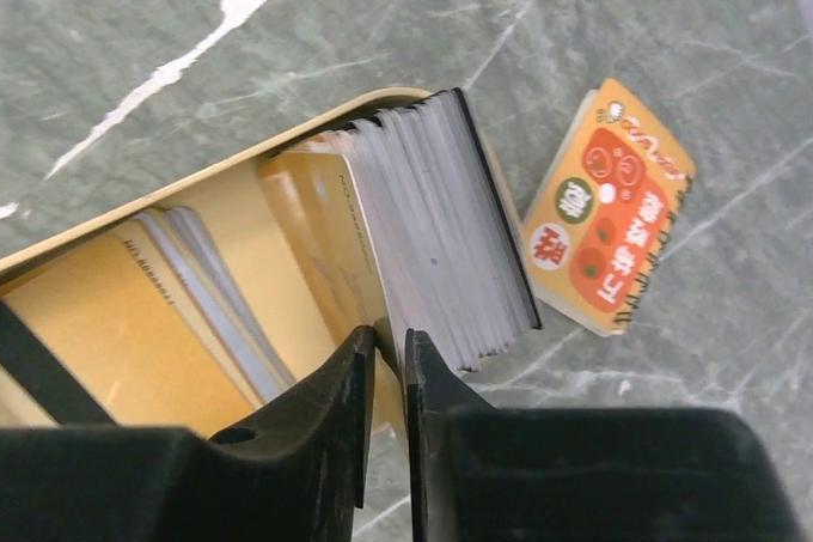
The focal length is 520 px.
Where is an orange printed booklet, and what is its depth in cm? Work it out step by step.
Pixel: (600, 218)
Edges: (558, 309), (653, 116)
Size in the image = √((653 - 558)² + (309 - 116)²) = 215 px
Actual size ≈ 10.9 cm
Depth = focal length × actual size / size in the image = 520 × 10.9 / 215 = 26.4 cm
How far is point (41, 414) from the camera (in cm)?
15.9
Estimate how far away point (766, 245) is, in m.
0.34
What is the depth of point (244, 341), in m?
0.19
